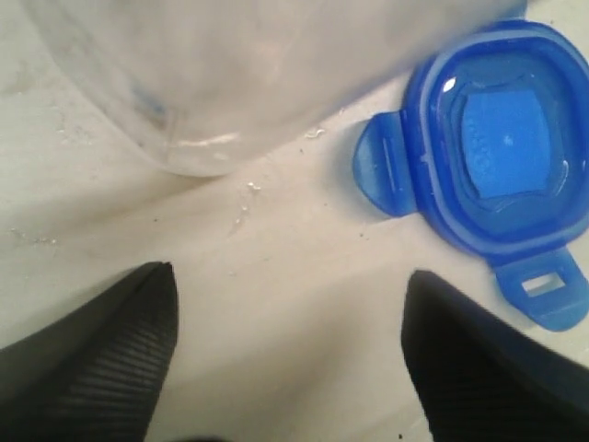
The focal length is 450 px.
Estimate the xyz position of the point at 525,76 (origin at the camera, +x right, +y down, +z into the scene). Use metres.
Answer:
(0.086, -0.046, 0.170)

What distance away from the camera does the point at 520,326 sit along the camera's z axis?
0.543ft

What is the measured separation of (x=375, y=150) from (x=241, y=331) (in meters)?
0.069

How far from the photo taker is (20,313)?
11.8 cm

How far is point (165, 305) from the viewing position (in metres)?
0.118

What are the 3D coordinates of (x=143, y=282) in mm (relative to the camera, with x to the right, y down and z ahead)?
(-35, 19, 107)

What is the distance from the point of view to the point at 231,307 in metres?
0.134

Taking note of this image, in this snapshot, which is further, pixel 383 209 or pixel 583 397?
pixel 383 209

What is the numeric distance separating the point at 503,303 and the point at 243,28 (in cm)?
12.9

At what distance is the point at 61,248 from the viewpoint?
12.2 centimetres

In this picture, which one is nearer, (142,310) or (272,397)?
(142,310)

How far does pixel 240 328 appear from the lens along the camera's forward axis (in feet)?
0.442

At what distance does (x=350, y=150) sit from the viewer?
0.148 m

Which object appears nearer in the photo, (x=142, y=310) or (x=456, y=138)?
(x=142, y=310)

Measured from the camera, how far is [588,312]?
17.5 cm

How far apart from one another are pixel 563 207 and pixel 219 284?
0.129 meters

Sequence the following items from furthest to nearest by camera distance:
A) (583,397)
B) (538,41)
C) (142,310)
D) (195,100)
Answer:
1. (538,41)
2. (195,100)
3. (142,310)
4. (583,397)

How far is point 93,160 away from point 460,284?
12.5cm

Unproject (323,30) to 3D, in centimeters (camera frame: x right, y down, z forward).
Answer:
(1.0, -5.5, 14.8)

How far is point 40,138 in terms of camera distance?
12.2 cm

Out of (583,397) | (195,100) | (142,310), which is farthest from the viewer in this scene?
(195,100)

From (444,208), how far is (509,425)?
8.3cm

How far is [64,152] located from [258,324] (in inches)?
2.87
